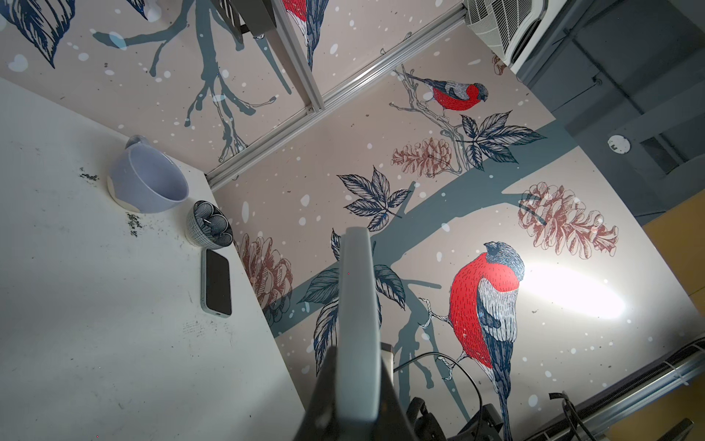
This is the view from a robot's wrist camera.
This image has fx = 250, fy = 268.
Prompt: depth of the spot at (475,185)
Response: The spot at (475,185) sits about 67.9 centimetres away.

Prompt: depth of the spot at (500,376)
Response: The spot at (500,376) sits about 61.8 centimetres away.

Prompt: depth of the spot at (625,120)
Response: The spot at (625,120) sits about 234.8 centimetres away.

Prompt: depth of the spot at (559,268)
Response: The spot at (559,268) sits about 62.2 centimetres away.

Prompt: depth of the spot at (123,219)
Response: The spot at (123,219) sits about 42.9 centimetres away.

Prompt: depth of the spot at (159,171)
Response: The spot at (159,171) sits about 48.9 centimetres away.

